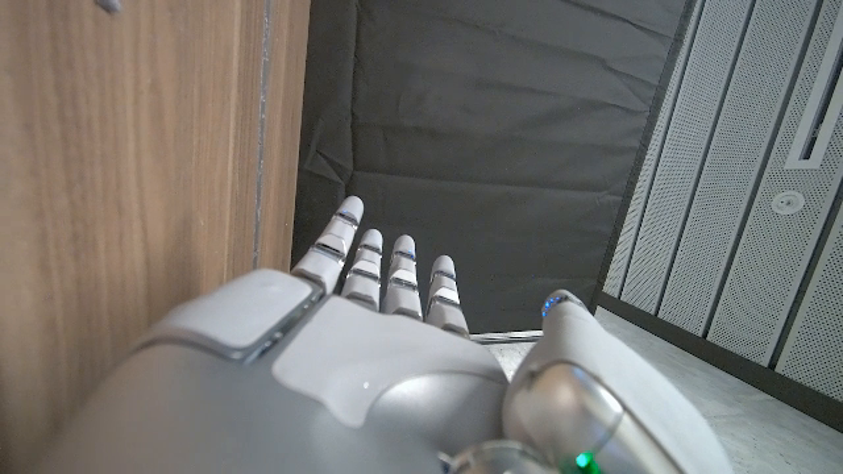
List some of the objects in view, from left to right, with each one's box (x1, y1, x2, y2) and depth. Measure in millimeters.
- brown wooden panel: [257, 0, 310, 270], 378 mm
- black fabric curtain: [292, 0, 686, 333], 664 mm

